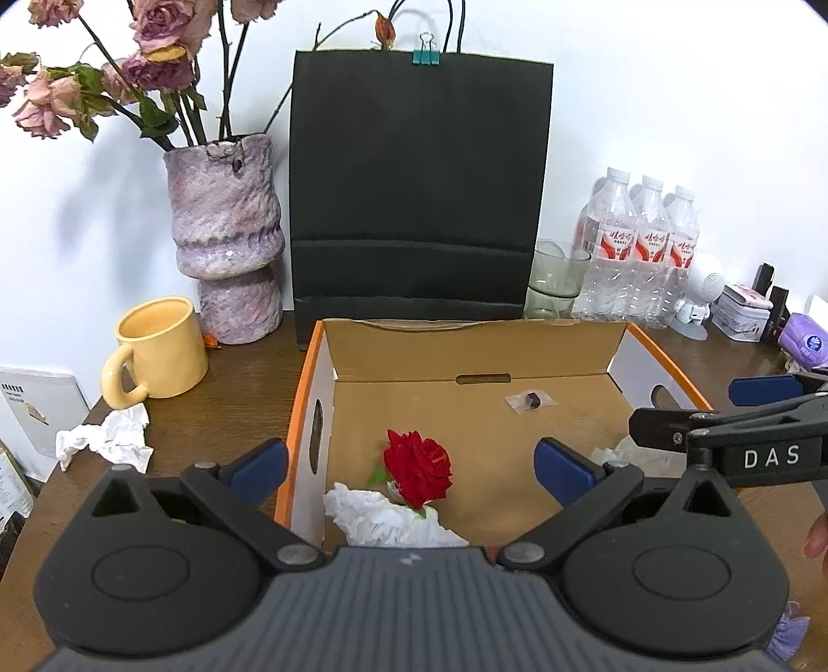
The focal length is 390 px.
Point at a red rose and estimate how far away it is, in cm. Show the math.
Location: (418, 465)
Edge pixels: (403, 434), (435, 499)
Apparent size = √((435 - 403)² + (499 - 434)²) = 72 px
True size ≈ 5.0 cm
Distance = focal length · true size / apparent size = 390 · 5.0 / 72 = 27.1 cm
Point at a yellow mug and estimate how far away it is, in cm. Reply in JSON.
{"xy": [162, 353], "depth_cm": 32.7}
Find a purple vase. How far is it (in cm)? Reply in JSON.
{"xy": [228, 237], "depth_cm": 35.7}
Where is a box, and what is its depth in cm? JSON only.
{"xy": [444, 381], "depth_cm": 39.7}
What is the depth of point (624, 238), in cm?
44.2
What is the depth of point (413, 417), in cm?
35.2
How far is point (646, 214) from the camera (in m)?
0.44
